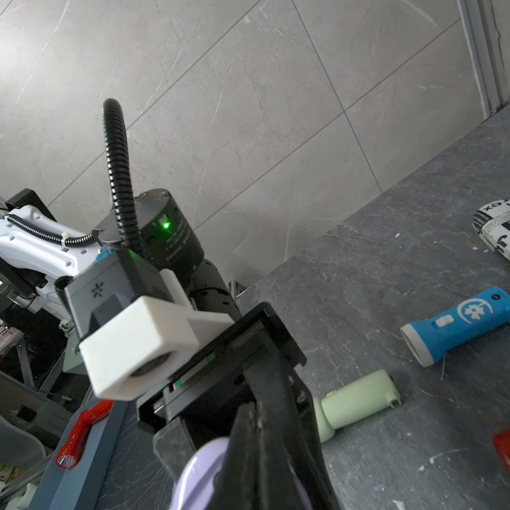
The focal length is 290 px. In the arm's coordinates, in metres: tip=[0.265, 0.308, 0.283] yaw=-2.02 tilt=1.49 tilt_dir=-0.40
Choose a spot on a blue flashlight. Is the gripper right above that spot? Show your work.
Blue flashlight: at (488, 310)
Going straight down, the gripper lands: below the image
Error right in the image ≈ 0.142 m
Error up in the image ≈ 0.180 m
Image right, in the arm's axes = (cos(yaw), sin(yaw)) = (cos(-2.02), sin(-2.02)) = (-0.434, -0.901)
Image up, in the arm's axes = (-sin(yaw), cos(yaw)) = (0.901, -0.434)
Move = error right × image right + error up × image up = 0.142 × (-0.434, -0.901) + 0.180 × (0.901, -0.434) = (0.101, -0.206) m
Target = tip + move = (0.265, 0.308) + (0.101, -0.206) = (0.366, 0.102) m
Length of the move = √(0.101² + (-0.206)²) = 0.229 m
Lined up (within 0.02 m)? 0.229 ≥ 0.02, so no
